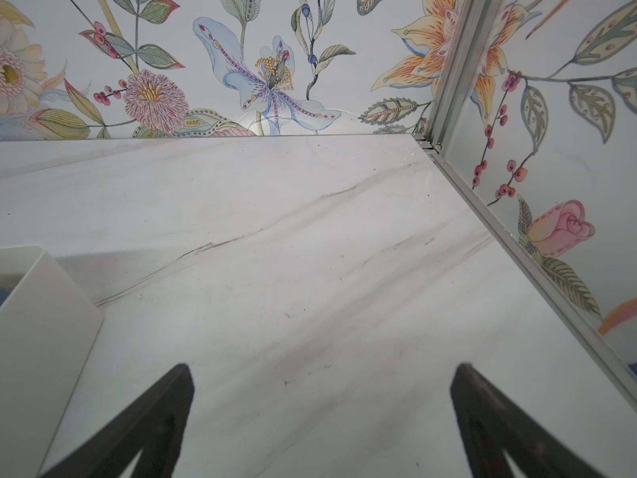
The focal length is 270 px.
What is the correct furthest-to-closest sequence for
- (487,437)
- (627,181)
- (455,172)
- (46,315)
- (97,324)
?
(455,172) > (627,181) > (97,324) > (46,315) > (487,437)

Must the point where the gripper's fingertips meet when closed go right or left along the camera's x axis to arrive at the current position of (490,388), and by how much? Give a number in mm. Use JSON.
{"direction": "right", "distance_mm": 50}

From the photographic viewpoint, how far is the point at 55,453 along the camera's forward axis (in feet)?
0.489

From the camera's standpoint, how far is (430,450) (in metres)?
0.156

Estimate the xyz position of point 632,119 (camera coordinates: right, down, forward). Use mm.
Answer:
(267, -95, 222)

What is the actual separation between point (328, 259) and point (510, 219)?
267 millimetres

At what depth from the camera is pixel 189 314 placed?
20.5 cm

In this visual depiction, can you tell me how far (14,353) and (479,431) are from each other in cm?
20.0

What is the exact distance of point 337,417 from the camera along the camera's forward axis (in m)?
0.165

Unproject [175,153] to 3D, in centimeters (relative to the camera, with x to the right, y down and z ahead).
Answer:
(-19.6, -11.0, 36.3)

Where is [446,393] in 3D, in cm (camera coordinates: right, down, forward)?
(8.2, 9.3, 17.6)

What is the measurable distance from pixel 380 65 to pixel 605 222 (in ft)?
1.117

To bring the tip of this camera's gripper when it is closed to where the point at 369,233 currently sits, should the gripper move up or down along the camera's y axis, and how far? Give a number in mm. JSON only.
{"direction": "up", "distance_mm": 52}

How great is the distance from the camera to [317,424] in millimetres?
162

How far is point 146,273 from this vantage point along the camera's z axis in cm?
22.9

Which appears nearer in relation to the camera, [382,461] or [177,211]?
[382,461]

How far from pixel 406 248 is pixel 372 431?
0.488 ft

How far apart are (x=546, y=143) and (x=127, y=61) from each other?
552mm

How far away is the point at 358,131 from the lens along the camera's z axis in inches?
18.75

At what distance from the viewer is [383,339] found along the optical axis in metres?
0.199

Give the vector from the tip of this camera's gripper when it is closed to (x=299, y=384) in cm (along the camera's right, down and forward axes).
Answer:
(-1.2, 4.1, 7.9)

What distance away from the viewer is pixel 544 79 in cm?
29.2

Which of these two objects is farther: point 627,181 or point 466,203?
point 466,203

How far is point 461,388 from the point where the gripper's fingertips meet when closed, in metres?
0.049

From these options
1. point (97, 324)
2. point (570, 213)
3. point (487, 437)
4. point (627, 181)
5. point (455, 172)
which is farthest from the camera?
point (455, 172)

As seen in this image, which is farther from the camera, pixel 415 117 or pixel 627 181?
pixel 415 117

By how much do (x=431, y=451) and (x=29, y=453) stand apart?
0.209 metres
